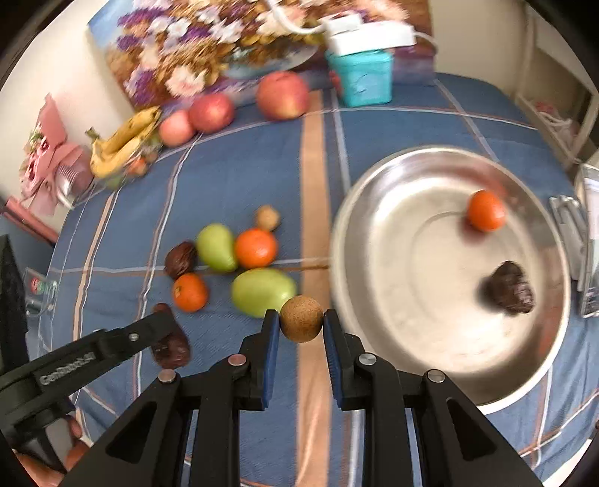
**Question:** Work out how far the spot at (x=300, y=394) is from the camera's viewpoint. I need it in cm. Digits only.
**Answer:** 16

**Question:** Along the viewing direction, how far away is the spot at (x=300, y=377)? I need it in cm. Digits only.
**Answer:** 16

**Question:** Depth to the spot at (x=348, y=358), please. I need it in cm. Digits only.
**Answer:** 8

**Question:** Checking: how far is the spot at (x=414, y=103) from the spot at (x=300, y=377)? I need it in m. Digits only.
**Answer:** 0.37

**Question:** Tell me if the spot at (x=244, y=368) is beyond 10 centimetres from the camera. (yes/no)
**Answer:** No

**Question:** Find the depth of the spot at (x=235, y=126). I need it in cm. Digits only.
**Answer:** 31

